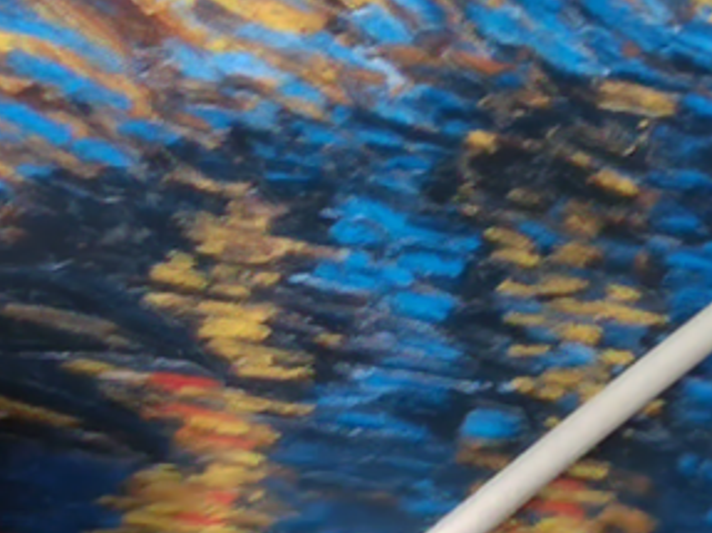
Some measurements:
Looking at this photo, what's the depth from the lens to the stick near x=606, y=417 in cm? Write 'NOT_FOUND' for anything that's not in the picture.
It's roughly 42.4 cm from the lens.

